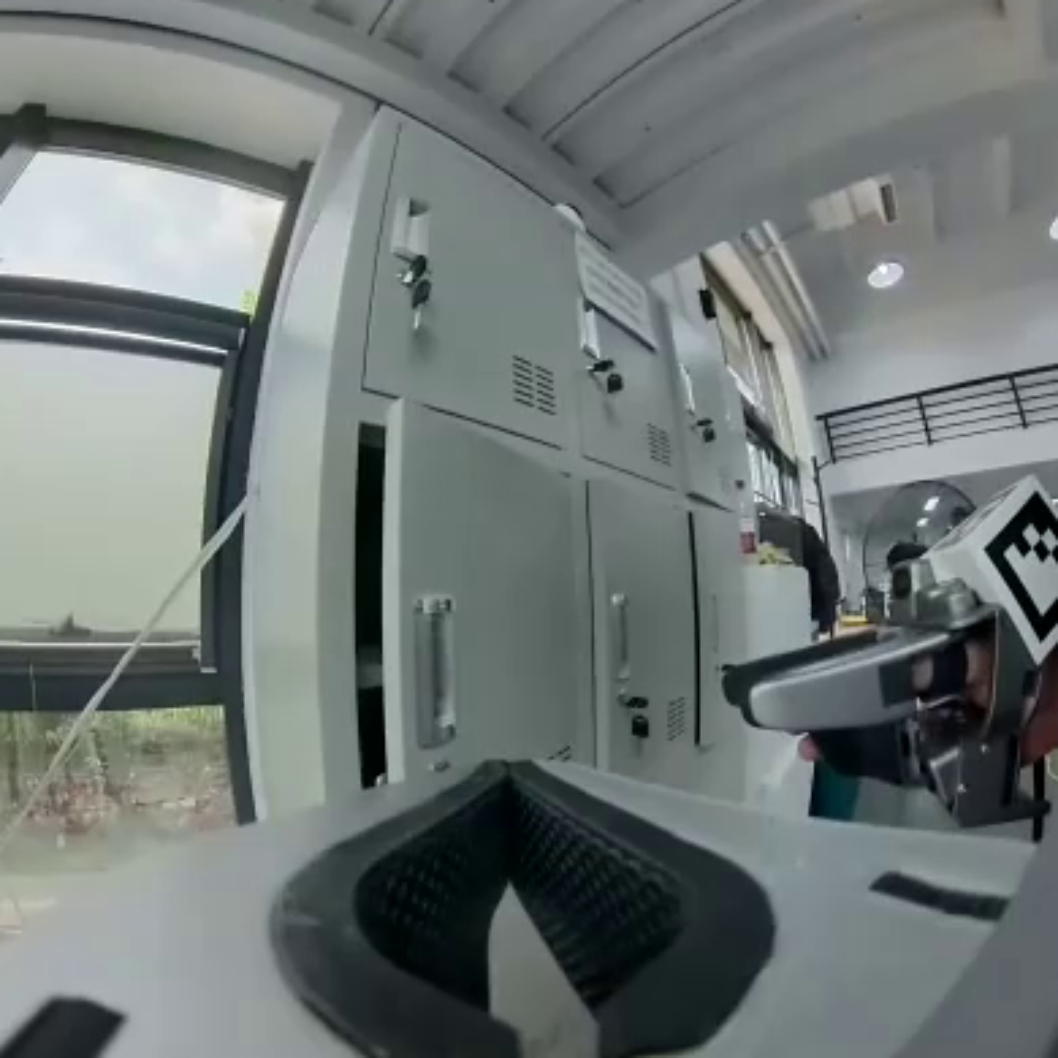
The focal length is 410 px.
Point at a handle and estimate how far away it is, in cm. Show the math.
Pixel: (435, 611)
Endpoints: (434, 595), (437, 747)
Apparent size = √((437 − 434)² + (747 − 595)²) = 152 px
True size ≈ 11.4 cm
Depth = focal length × true size / apparent size = 410 × 11.4 / 152 = 30.8 cm
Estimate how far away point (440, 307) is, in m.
0.389
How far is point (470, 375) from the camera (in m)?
0.407
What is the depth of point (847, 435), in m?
5.180
